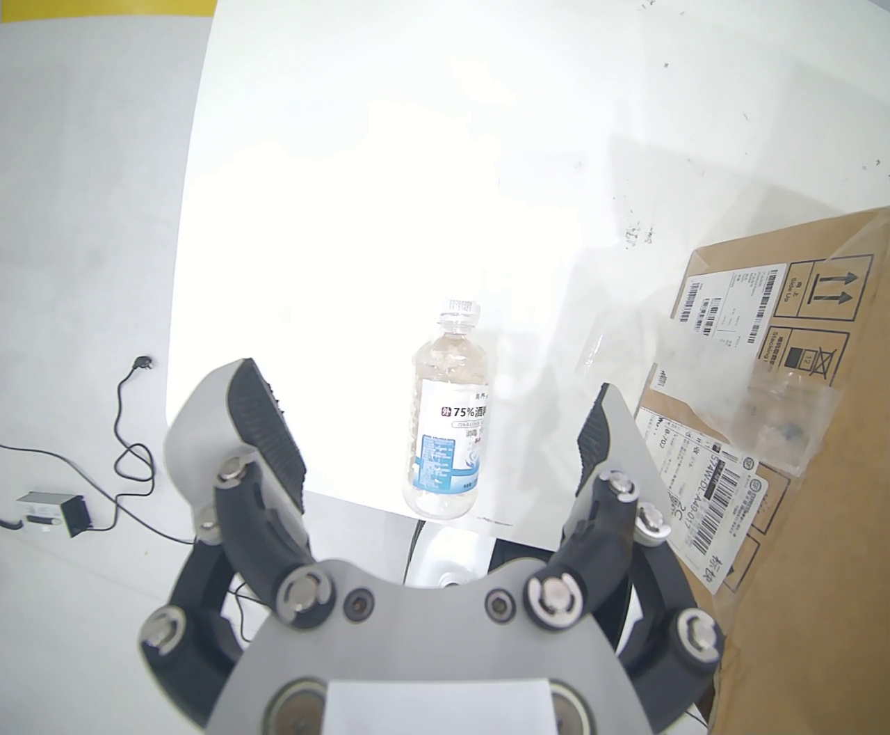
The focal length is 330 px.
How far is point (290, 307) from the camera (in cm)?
31.5
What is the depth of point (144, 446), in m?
1.043
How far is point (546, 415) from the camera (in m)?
0.316
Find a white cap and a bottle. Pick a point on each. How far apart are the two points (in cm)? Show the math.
White cap: at (459, 312), depth ≈ 26.1 cm
Bottle: at (449, 406), depth ≈ 25.4 cm
Gap across the image ≈ 7.3 cm
Depth gap = 26.1 - 25.4 = 0.7 cm
Total distance = sqrt(gap across the image^2 + depth gap^2) = sqrt(7.3^2 + 0.7^2) = 7.3 cm
